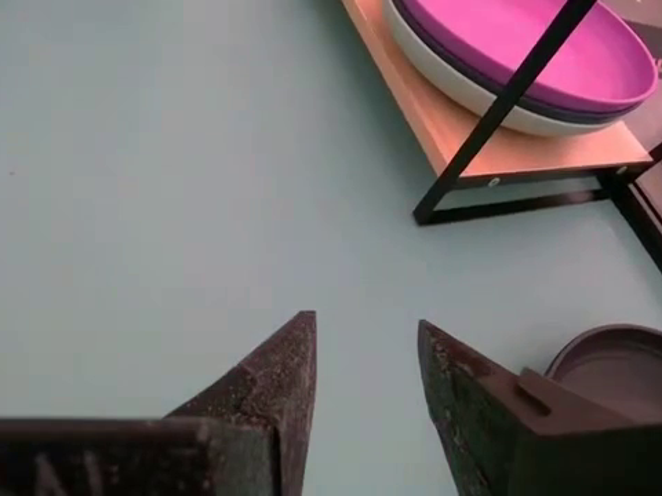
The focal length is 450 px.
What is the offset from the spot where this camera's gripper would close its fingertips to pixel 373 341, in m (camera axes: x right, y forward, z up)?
(0.015, 0.129, -0.030)

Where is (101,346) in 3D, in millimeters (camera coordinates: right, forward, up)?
(-101, 193, -44)

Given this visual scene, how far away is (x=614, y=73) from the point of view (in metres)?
0.318

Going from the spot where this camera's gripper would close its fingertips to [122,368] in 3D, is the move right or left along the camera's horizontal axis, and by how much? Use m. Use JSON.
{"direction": "left", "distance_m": 0.099}

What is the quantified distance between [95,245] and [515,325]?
24.1cm

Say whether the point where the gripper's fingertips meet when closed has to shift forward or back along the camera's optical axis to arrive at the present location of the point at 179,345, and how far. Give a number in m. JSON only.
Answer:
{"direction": "forward", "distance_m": 0.095}

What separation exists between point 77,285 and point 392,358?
0.521ft

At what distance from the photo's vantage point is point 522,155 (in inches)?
11.47

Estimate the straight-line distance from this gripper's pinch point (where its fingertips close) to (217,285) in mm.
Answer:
134

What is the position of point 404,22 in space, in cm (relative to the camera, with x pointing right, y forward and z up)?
(4.4, 27.0, 13.6)

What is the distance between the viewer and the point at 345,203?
0.282 m

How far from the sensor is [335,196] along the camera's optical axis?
0.926ft

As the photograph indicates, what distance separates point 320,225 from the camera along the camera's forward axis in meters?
0.267

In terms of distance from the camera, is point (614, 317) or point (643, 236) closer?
point (614, 317)

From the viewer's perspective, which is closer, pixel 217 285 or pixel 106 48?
pixel 217 285

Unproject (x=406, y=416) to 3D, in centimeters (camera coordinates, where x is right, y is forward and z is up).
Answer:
(3.7, 22.3, -8.4)

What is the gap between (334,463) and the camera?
7.87 inches

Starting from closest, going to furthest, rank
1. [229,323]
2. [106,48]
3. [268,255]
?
[229,323] → [268,255] → [106,48]

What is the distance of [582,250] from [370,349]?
197 millimetres

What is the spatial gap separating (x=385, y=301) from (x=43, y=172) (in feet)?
0.638

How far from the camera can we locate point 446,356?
85 mm

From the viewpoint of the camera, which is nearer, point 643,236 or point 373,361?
point 373,361

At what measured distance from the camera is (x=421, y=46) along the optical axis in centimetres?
26.7

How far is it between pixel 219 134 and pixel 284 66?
0.298 feet

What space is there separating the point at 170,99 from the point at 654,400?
34.3cm

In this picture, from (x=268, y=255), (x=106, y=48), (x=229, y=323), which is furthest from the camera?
(x=106, y=48)

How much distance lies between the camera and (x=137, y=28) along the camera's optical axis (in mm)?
301
